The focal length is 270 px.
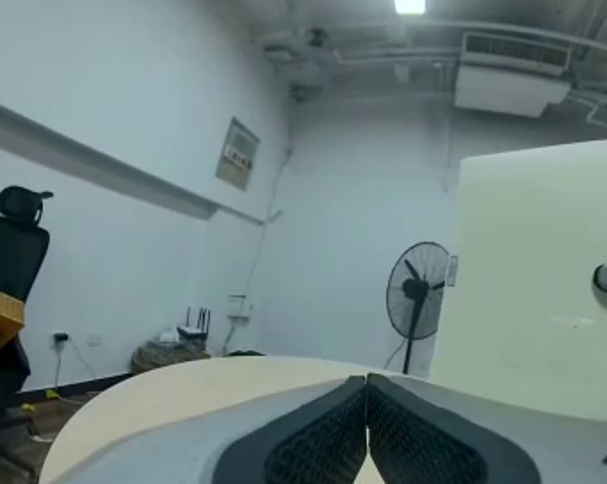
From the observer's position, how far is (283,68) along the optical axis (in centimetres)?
259.5

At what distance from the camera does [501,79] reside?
64.28 inches

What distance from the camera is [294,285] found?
2692 millimetres

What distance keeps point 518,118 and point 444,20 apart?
136.8cm

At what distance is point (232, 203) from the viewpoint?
95.21 inches

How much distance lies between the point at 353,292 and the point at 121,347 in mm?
1920

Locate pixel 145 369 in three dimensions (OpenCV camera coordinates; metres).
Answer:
(-1.108, 0.853, 1.677)

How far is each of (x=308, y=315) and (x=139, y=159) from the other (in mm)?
1920

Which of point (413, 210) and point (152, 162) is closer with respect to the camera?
point (152, 162)

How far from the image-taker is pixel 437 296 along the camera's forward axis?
198.9 centimetres

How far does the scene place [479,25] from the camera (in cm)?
134.8

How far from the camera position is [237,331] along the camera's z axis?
2710 mm

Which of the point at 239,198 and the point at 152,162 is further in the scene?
the point at 239,198

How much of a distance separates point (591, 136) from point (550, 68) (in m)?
1.125

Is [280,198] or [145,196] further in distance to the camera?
[280,198]

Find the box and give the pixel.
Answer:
[561,278]

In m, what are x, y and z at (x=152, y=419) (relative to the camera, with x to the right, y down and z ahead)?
(-0.302, 0.334, 0.446)

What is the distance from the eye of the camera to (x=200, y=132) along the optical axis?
6.448 ft
